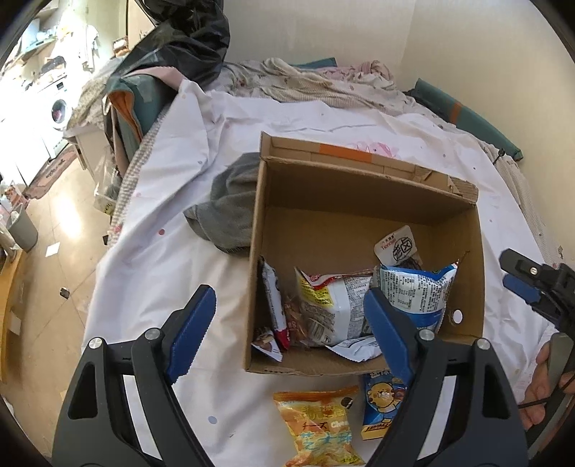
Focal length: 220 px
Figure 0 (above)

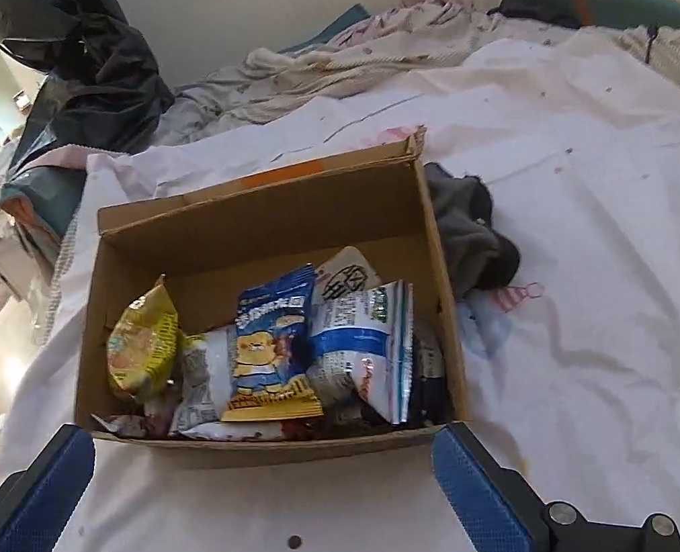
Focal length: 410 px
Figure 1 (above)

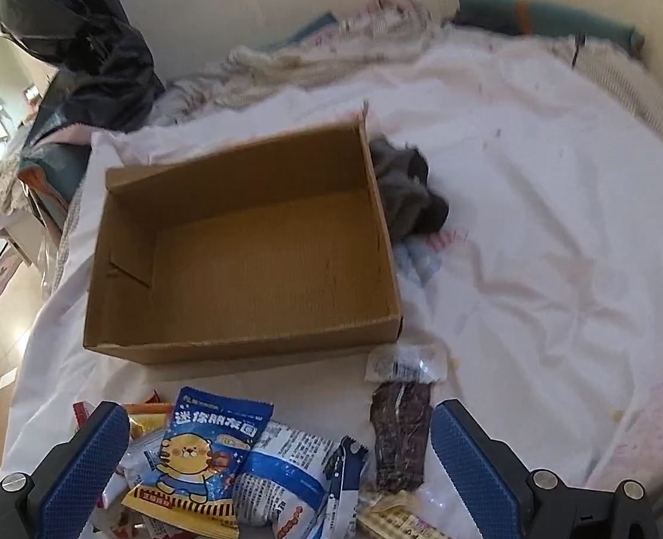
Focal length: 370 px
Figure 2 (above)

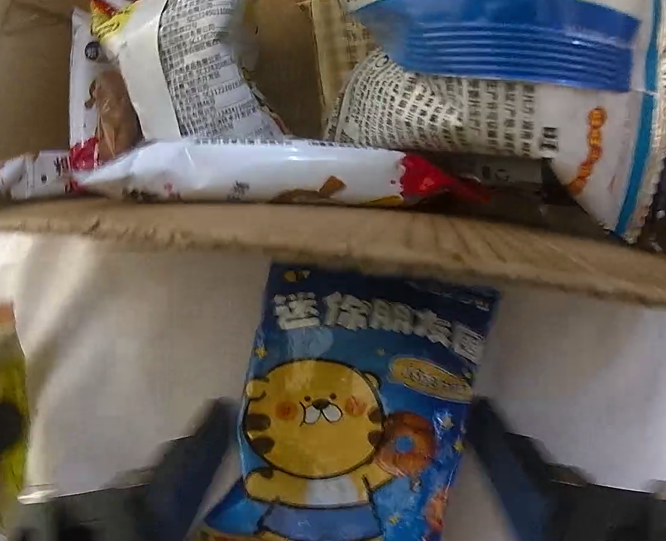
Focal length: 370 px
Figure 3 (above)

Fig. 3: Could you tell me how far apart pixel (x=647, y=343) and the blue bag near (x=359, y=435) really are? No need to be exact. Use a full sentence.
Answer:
The real-world distance between pixel (x=647, y=343) and the blue bag near (x=359, y=435) is approximately 0.11 metres.
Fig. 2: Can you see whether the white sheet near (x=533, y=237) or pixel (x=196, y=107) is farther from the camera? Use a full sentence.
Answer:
Of the white sheet near (x=533, y=237) and pixel (x=196, y=107), the more distant from the viewpoint is pixel (x=196, y=107).
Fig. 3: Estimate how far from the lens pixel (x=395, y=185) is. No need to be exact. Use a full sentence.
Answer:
From where the picture was taken, pixel (x=395, y=185) is about 0.08 metres away.
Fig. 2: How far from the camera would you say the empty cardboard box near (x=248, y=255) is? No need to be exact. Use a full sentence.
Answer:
The camera is separated from the empty cardboard box near (x=248, y=255) by 0.39 metres.
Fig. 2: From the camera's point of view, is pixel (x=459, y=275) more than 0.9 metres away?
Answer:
no
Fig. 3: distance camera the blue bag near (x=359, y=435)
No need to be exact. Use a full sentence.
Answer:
The distance between the lens and the blue bag near (x=359, y=435) is 0.09 metres.
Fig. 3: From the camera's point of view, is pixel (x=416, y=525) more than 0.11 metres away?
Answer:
no
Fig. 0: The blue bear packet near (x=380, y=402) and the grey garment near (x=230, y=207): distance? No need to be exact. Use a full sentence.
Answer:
A string stretched from the blue bear packet near (x=380, y=402) to the grey garment near (x=230, y=207) would measure 0.32 metres.
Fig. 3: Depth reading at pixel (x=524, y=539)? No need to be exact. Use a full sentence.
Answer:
The depth of pixel (x=524, y=539) is 0.06 metres.
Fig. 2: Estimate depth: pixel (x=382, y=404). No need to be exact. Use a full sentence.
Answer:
In camera coordinates, pixel (x=382, y=404) has a depth of 0.27 metres.
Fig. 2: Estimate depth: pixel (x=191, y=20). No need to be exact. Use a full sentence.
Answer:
The range from the camera to pixel (x=191, y=20) is 1.35 metres.
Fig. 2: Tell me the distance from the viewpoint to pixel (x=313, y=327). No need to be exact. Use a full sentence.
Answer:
Pixel (x=313, y=327) lies at roughly 0.35 metres from the camera.
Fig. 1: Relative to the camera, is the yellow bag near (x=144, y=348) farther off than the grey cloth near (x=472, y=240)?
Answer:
no
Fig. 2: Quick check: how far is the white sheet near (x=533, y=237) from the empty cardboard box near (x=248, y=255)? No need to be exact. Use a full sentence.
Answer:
The real-world distance between the white sheet near (x=533, y=237) and the empty cardboard box near (x=248, y=255) is approximately 0.32 metres.
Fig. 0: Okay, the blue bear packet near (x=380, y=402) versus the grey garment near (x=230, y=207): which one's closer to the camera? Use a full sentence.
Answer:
Comparing the blue bear packet near (x=380, y=402) and the grey garment near (x=230, y=207), the smaller distance from the camera belongs to the blue bear packet.
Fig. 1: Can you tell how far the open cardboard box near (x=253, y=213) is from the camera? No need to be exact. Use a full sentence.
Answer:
The range from the camera to the open cardboard box near (x=253, y=213) is 0.33 metres.
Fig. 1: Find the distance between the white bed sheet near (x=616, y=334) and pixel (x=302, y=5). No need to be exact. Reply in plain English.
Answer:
Straight-line distance, the white bed sheet near (x=616, y=334) to pixel (x=302, y=5): 1.71 metres.
